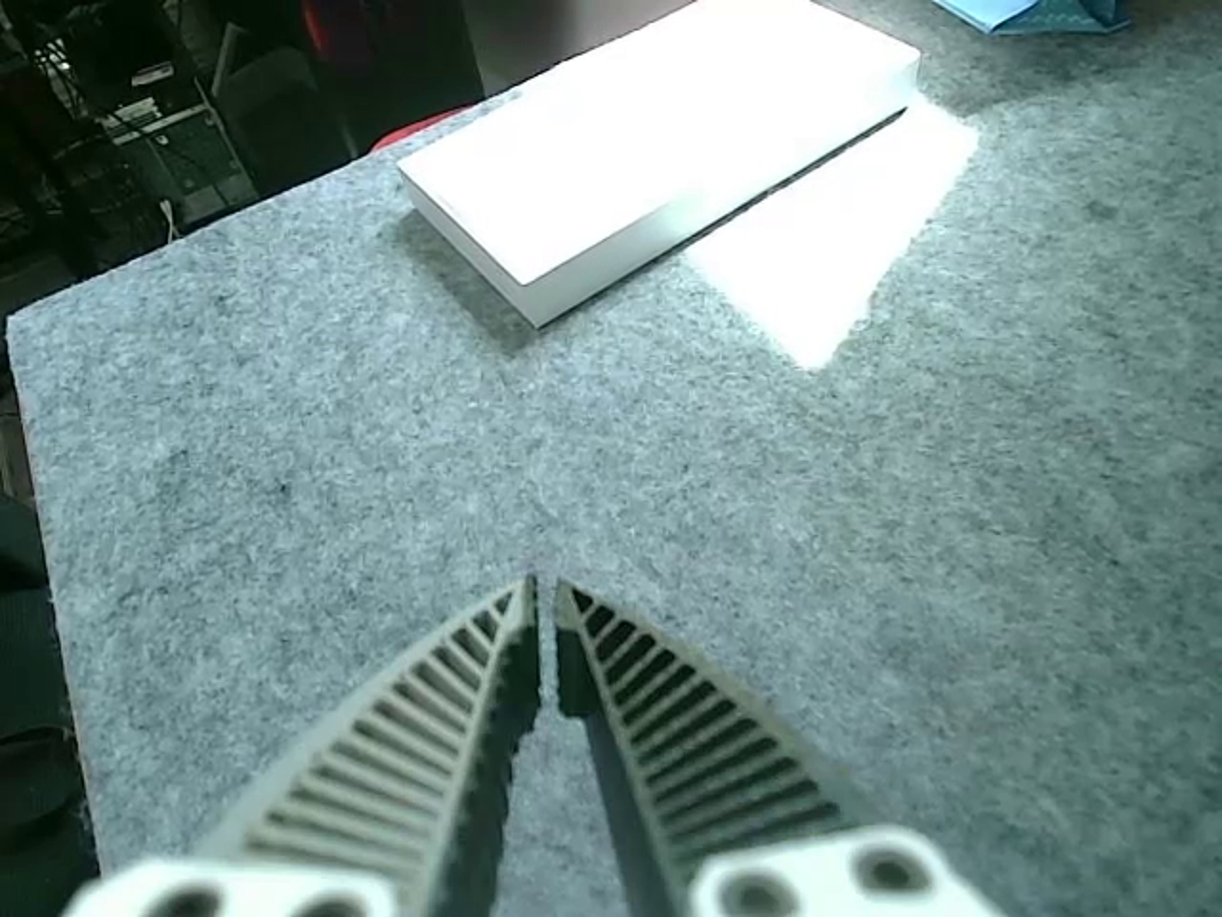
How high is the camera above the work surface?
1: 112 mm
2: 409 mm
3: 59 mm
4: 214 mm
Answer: 4: 214 mm
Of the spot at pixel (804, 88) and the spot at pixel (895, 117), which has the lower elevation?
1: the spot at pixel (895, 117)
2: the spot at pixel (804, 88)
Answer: 1: the spot at pixel (895, 117)
